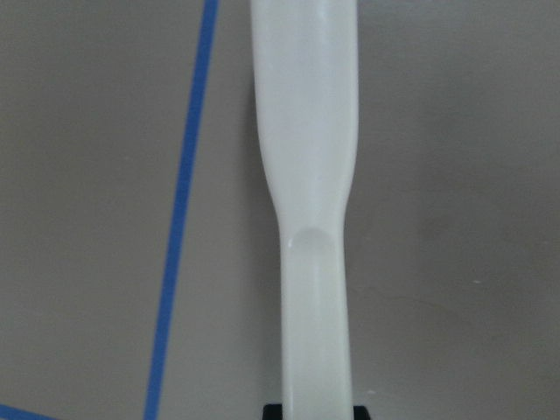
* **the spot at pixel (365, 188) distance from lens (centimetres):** 26.5
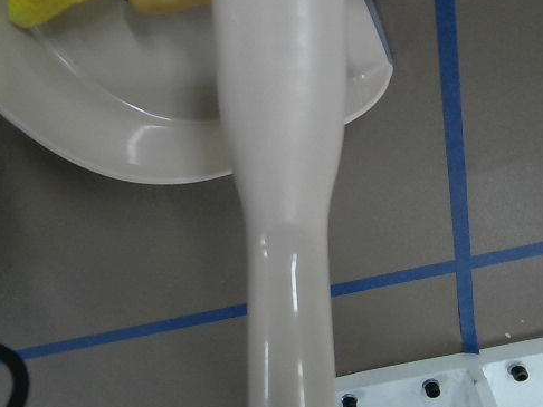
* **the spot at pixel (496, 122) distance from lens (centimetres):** 29.4
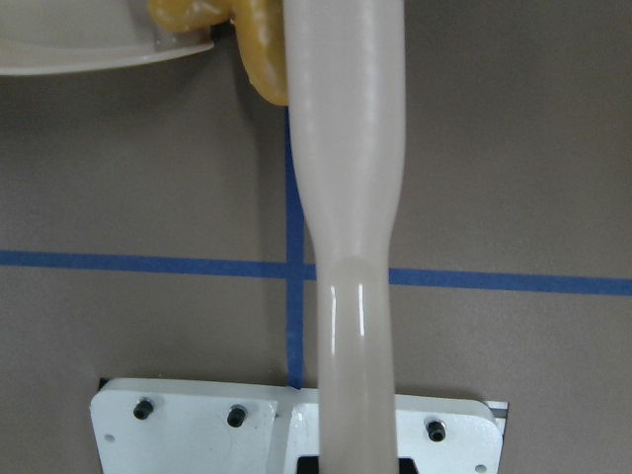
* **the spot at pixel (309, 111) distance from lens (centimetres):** 13.5
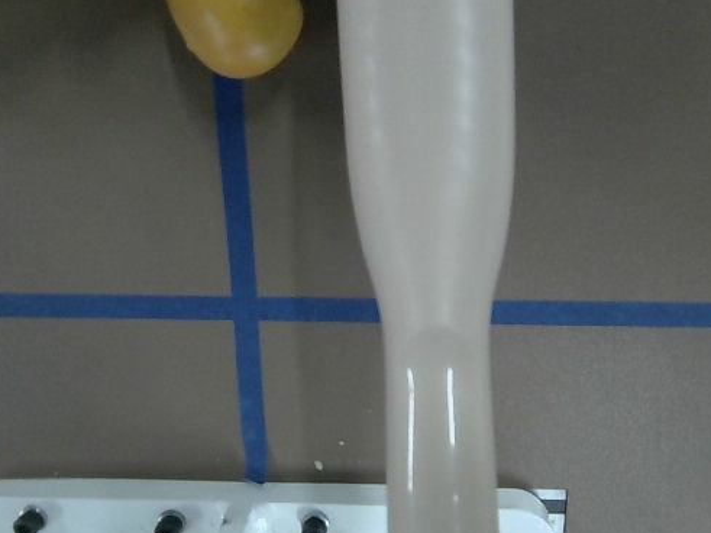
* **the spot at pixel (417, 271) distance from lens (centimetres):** 13.0
